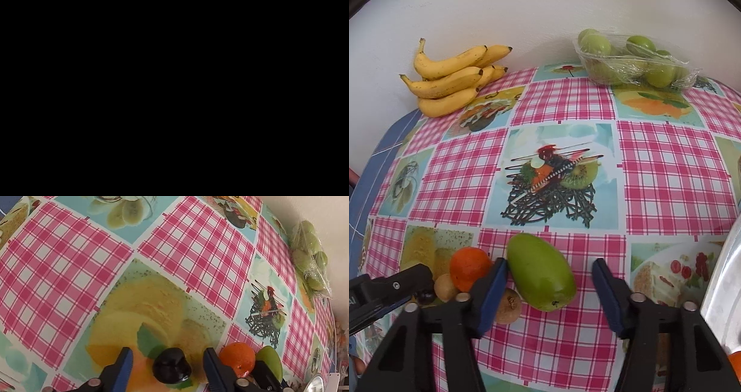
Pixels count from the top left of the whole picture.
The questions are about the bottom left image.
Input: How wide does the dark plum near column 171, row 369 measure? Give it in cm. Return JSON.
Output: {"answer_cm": 2.8}
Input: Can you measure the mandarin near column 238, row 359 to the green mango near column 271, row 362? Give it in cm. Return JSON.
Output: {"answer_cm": 5.5}
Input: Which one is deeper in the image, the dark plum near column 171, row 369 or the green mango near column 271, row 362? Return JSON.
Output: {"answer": "green mango"}
